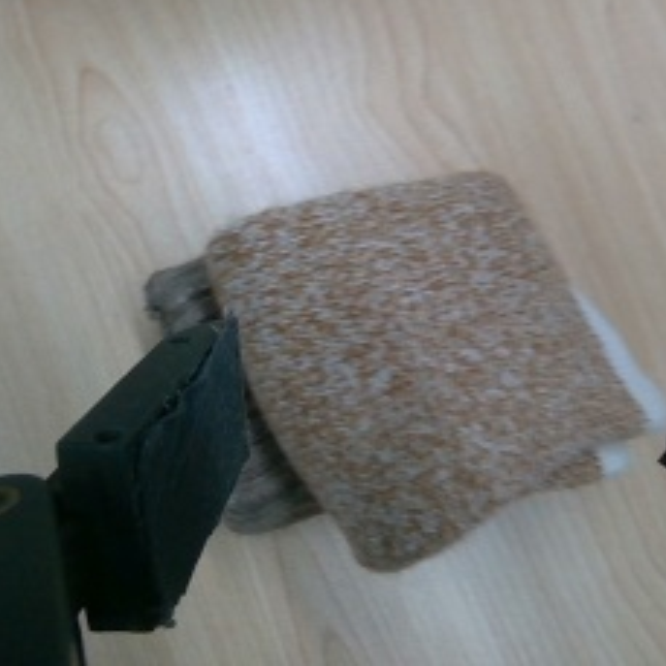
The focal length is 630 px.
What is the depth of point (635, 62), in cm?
29.3
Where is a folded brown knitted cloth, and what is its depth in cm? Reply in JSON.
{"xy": [417, 362], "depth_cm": 16.0}
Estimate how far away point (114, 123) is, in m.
0.222
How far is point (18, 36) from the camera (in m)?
0.218
